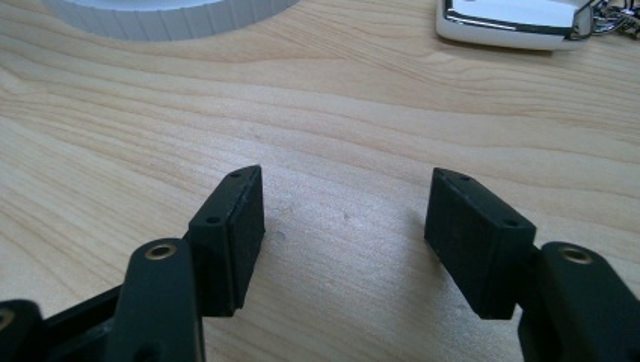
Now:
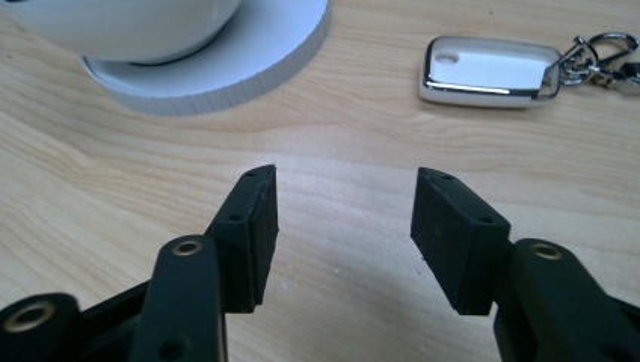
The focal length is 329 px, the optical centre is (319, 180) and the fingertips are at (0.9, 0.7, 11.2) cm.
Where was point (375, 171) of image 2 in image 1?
[386, 109]
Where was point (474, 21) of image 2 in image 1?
out of view
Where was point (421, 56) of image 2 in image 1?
out of view
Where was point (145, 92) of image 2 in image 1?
[103, 4]
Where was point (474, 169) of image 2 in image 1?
[501, 113]
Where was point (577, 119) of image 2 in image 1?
[608, 68]
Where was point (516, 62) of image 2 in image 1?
[545, 1]
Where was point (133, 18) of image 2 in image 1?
out of view
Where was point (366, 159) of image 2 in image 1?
[375, 96]
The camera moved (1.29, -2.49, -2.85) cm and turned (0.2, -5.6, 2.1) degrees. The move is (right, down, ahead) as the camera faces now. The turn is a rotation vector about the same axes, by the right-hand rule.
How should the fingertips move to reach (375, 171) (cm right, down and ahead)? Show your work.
Same point in image 1: (386, 109)
Lens distortion: small
Without the rotation = (386, 109) rotated by (-0.2, 5.6, -2.1) degrees = (417, 105)
Parallax in y = 105 − 171 = -66 px
Pixels from centre = 105 − 180 = -75 px
Depth = (focal length × move down − pixels from centre × move ahead) ÷ parallax = (329 × (-2.49) − (-75) × (-2.85)) ÷ (-66) = (-819.21 − 213.75) ÷ (-66) = -1032.96 ÷ (-66) = 15.7 cm
Right of the camera = (x − centre x) × depth ÷ focal length = (375 − 319) × 15.7 ÷ 329 = 2.7 cm
Down from the camera = (y − centre y) × depth ÷ focal length = (171 − 180) × 15.7 ÷ 329 = -0.4 cm
Offset = (right, down, depth) − fingertips = (2.7, -0.4, 15.7) − (0.9, 0.7, 11.2) = (1.8, -1.1, 4.5) cm
Between the fingers? no
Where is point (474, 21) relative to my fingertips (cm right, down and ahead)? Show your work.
Same point in image 1: out of view, so can't triangulate
Estimated depth ≈ 20.7 cm
Right of the camera ≈ 9.9 cm
Down from the camera ≈ -10.1 cm
Offset = (right, down, depth) − fingertips = (9.9, -10.1, 20.7) − (0.9, 0.7, 11.2) = (9.0, -10.8, 9.5) cm
Between the fingers? no
